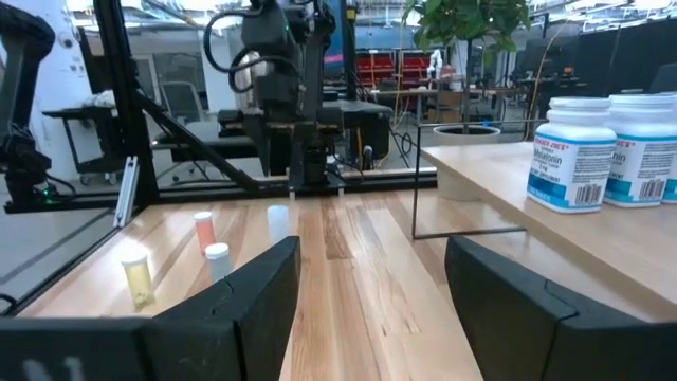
Query: Work out how far the surface at (526, 276) is from the camera's viewpoint. In m, please. No need to be exact. Return JSON.
Result: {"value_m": 0.08}
Query: how far behind the surface at (235, 311), depth-wise, is the surface at (496, 111), in m? No need to be exact. Return JSON.
Result: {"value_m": 3.86}
Query: The surface at (646, 80) — depth, in m? No need to be exact. Return JSON.
Result: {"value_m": 2.97}
Query: How do the surface at (559, 65) and the surface at (34, 260) compare, which is closer to the camera? Return JSON.
Result: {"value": "surface at (34, 260)"}
Query: Where along the depth axis is the surface at (398, 217), counting from the camera, in m? No need to be exact. Return JSON.
Result: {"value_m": 0.64}
Query: What's the straight distance from the surface at (559, 65) over to the surface at (646, 80), in m? No need to be exact. Return JSON.
Result: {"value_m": 0.75}
